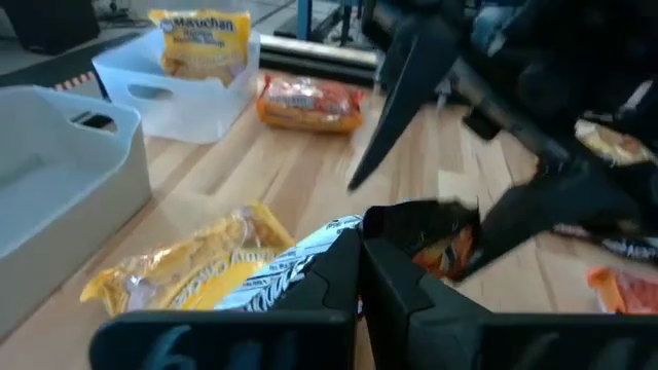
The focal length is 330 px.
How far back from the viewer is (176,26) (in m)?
0.44

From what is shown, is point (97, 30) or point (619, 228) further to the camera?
point (97, 30)

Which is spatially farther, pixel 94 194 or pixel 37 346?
pixel 94 194

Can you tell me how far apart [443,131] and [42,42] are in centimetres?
333.7

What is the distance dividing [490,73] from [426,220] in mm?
78

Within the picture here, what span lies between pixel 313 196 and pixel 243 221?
10.1 cm

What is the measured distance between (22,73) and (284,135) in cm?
294.8

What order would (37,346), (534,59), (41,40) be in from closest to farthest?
1. (534,59)
2. (37,346)
3. (41,40)

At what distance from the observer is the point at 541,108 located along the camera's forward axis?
0.15 metres

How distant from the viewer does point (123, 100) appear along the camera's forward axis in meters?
0.37

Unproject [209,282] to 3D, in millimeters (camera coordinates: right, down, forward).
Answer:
(-80, 61, 216)

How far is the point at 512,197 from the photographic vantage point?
0.523 feet

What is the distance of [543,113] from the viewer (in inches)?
6.15

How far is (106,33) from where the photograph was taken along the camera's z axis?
3098mm

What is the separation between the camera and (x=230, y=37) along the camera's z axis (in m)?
0.45

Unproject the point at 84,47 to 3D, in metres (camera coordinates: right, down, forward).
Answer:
(-2.098, -1.193, 2.802)

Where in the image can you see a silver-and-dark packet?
(308,262)

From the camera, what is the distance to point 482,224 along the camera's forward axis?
6.27 inches
